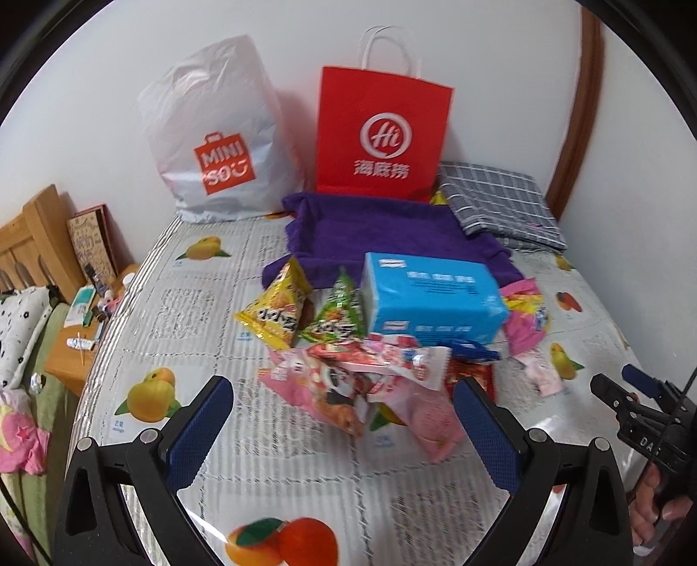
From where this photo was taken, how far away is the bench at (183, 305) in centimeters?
28.2cm.
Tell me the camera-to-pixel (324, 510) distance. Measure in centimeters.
15.5cm.
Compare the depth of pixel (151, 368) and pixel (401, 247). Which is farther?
Pixel (401, 247).
